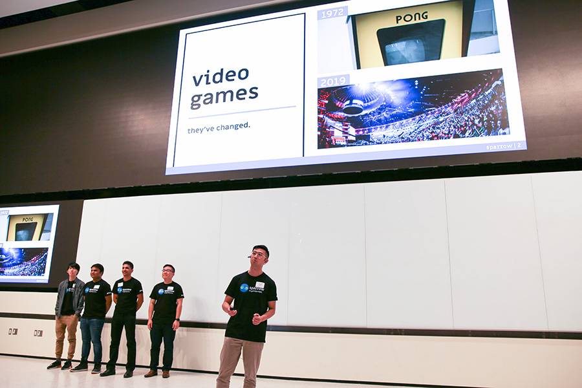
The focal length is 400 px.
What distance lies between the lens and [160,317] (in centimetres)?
468

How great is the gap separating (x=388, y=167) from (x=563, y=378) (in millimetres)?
2671

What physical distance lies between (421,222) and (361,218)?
0.66m

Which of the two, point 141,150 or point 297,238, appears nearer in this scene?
point 297,238

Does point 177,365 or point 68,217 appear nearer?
point 177,365

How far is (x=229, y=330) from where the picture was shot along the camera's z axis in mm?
2863

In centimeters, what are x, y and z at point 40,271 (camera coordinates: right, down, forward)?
(-362, 112, 582)

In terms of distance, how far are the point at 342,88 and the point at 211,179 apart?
203 centimetres

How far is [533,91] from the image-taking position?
455 cm

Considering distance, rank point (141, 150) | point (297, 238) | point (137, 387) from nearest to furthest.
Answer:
point (137, 387) < point (297, 238) < point (141, 150)

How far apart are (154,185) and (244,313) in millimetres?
3259

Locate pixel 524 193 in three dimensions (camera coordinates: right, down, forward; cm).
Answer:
(250, -1, 431)

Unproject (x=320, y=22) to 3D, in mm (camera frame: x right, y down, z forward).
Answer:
(389, -2261, 5320)

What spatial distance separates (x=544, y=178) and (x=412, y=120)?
1516mm

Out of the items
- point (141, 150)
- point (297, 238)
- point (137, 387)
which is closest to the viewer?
point (137, 387)

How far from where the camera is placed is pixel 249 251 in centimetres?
497

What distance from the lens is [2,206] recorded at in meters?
6.36

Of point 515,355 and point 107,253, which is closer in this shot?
point 515,355

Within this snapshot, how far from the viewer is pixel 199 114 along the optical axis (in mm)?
5508

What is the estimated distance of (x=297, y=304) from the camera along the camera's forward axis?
4.65 metres

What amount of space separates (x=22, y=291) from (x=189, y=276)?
2739 mm

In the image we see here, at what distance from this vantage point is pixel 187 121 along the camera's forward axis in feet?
18.2

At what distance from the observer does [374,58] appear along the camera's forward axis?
16.3 feet
